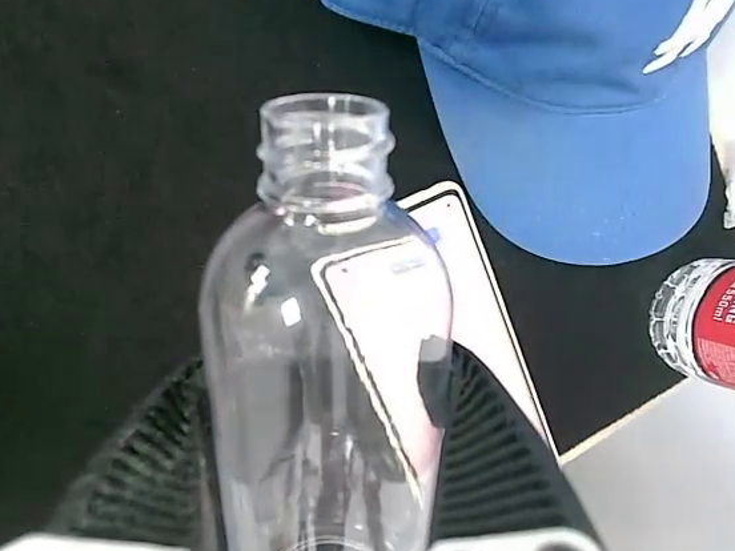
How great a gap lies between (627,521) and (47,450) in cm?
36.0

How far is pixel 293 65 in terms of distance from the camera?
0.255 meters

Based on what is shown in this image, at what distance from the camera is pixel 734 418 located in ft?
1.276

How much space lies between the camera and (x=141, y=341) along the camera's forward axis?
0.810 feet

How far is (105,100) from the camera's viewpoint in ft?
0.770

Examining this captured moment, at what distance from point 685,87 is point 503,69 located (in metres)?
0.086

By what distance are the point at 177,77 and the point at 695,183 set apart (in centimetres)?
23.9

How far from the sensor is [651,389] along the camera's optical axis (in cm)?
32.7

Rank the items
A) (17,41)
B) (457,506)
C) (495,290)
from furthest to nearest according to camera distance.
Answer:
(495,290), (17,41), (457,506)

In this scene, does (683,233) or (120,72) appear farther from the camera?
(683,233)

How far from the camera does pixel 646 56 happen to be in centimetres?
23.8

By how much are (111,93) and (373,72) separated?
10.8 cm

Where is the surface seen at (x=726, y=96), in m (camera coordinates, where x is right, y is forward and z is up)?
(0.184, 0.316, 0.092)

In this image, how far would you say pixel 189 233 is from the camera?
248 mm

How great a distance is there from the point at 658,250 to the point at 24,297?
0.276 meters

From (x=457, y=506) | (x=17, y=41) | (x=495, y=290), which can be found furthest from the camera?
(x=495, y=290)

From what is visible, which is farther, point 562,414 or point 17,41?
point 562,414

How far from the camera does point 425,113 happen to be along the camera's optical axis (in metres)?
0.272

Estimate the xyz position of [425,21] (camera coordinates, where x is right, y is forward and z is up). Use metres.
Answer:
(0.023, 0.243, 0.101)

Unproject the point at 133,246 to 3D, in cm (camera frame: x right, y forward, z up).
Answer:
(-9.5, 24.2, 1.2)

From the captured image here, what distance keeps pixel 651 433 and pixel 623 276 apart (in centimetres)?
14.1

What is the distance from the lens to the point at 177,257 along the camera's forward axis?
24.8cm
